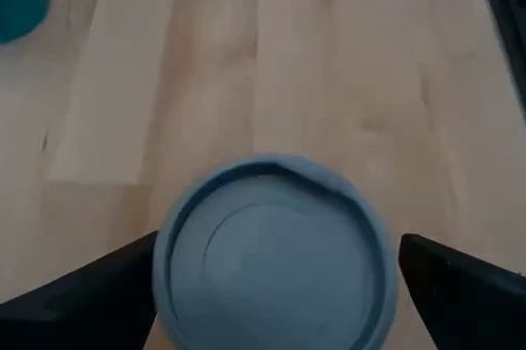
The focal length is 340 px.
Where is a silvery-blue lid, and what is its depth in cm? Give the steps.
Pixel: (275, 269)
Edge pixels: (154, 267), (394, 267)
Apparent size = 394 - 154 = 240 px
Real size ≈ 6.2 cm
Depth = focal length * real size / apparent size = 340 * 6.2 / 240 = 8.8 cm
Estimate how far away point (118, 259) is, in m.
0.082
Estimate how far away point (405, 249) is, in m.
0.107
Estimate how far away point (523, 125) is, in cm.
18.5
